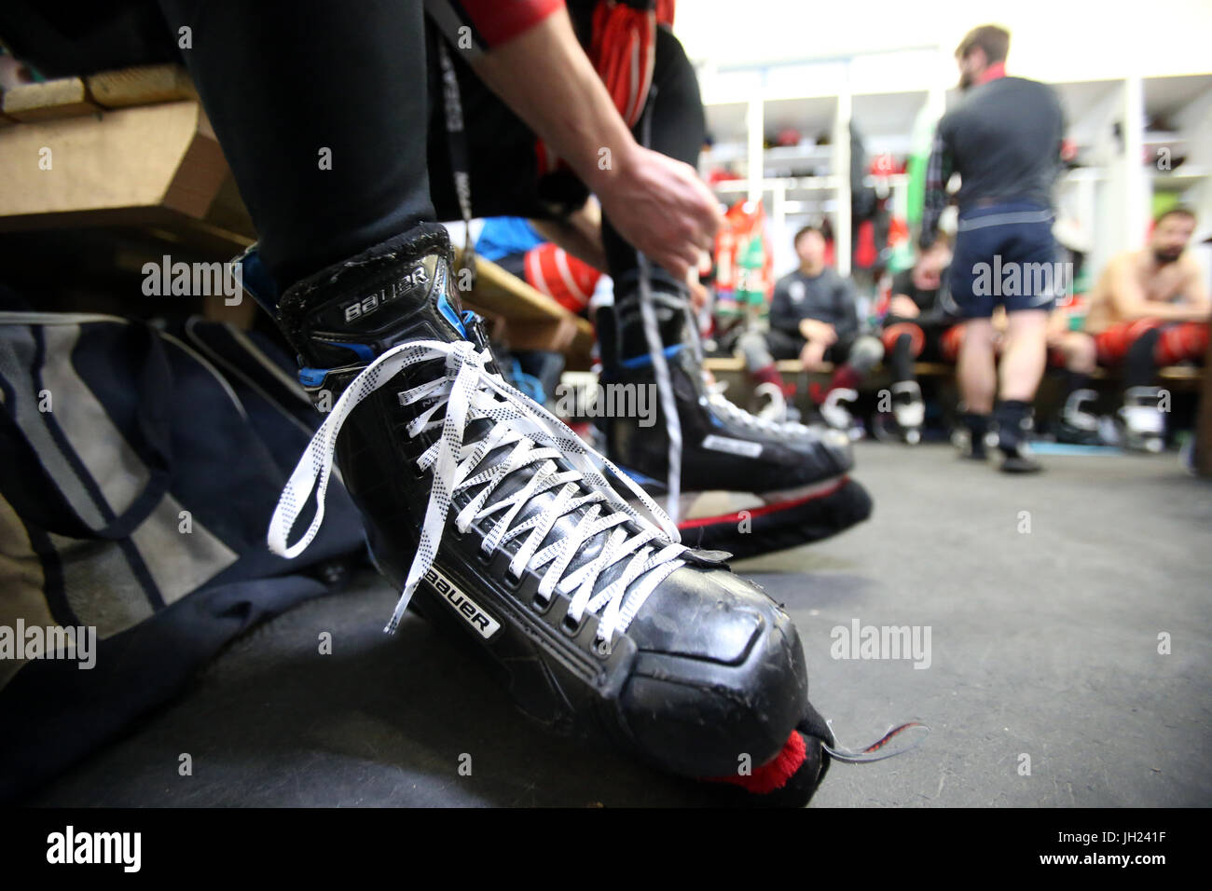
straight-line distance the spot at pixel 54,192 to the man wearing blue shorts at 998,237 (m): 3.049
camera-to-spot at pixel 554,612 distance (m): 0.874
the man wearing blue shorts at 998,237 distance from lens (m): 2.816
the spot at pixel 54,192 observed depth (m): 1.169
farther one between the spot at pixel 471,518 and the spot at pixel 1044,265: spot at pixel 1044,265
